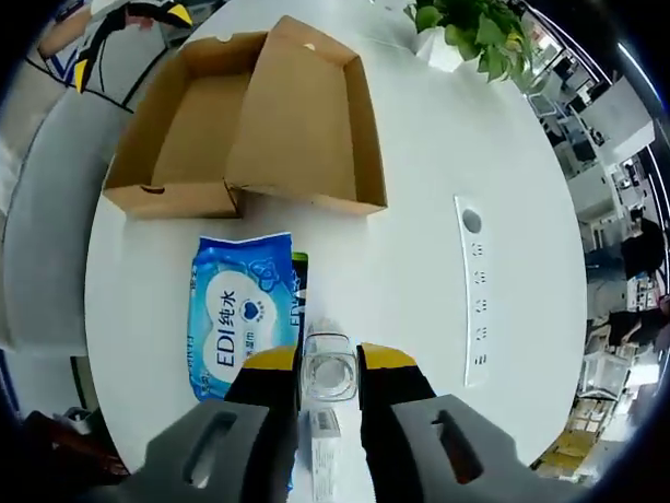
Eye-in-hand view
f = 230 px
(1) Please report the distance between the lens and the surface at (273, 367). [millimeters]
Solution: About 86 mm from the camera.
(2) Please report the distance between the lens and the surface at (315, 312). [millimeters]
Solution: About 245 mm from the camera.
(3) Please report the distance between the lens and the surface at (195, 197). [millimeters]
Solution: About 183 mm from the camera.
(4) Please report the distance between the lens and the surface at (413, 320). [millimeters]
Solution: About 262 mm from the camera.
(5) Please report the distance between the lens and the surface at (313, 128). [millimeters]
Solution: About 242 mm from the camera.
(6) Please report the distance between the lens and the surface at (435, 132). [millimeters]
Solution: About 337 mm from the camera.
